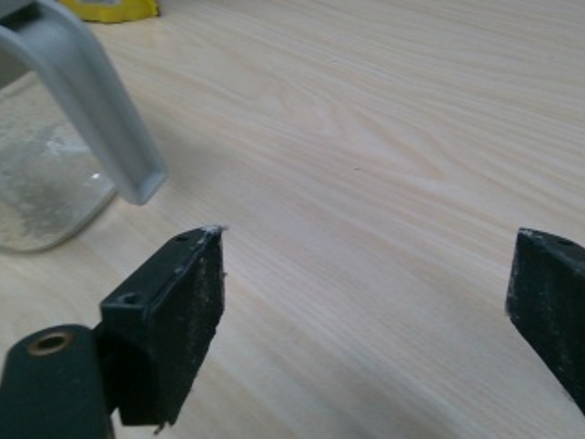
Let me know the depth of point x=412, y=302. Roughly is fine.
Its depth is about 15cm.

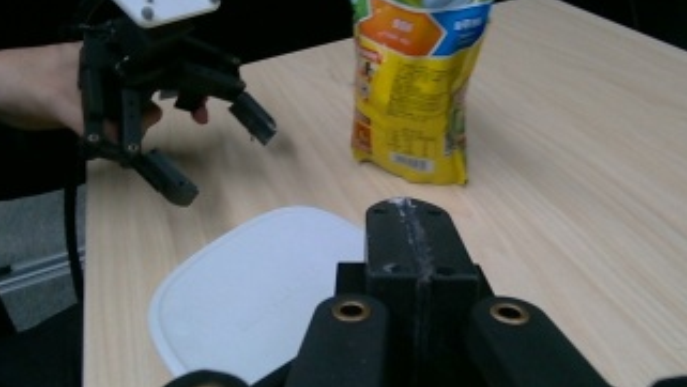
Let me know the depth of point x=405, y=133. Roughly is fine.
Its depth is about 33cm.

